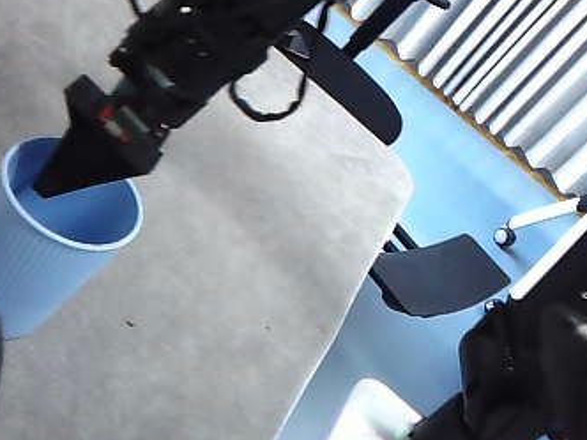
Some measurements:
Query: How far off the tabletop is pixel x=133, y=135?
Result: approximately 6.1 inches
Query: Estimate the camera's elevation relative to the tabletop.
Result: approximately 15.8 inches
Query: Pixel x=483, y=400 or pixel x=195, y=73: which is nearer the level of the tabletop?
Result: pixel x=483, y=400
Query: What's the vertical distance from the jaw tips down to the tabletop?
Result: approximately 12.5 inches
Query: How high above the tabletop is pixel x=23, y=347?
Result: approximately 0.0 inches
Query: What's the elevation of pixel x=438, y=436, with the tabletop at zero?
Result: approximately 1.6 inches
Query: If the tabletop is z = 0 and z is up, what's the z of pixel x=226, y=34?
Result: approximately 9.0 inches
